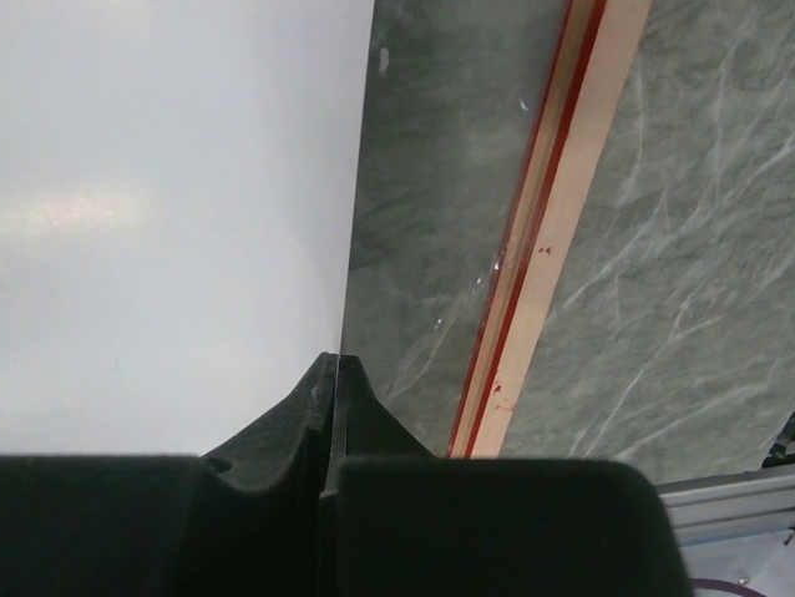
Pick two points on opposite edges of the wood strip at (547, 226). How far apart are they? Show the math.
Actual size ≈ 2.7 cm
Opposite edges: (510, 214), (572, 234)
Size in the image = √((572 − 510)² + (234 − 214)²) = 65 px
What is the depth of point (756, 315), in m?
0.28
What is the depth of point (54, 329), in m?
0.23
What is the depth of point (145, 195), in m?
0.20
